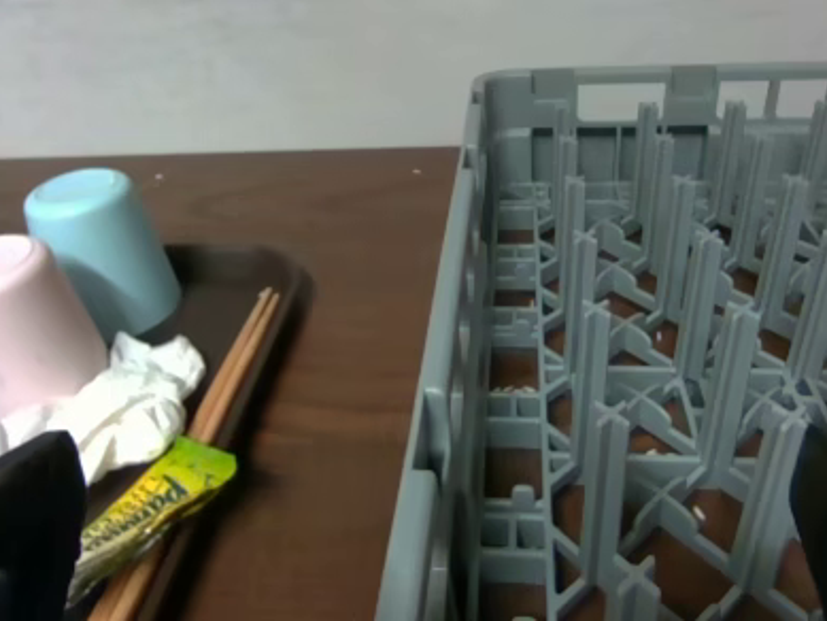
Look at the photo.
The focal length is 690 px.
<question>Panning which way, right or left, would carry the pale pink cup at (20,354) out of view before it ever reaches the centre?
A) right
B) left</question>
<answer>A) right</answer>
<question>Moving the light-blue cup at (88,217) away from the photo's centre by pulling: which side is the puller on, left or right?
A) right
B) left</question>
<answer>B) left</answer>
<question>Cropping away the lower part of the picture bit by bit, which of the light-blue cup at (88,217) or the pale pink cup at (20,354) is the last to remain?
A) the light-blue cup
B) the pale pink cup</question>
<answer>A) the light-blue cup</answer>
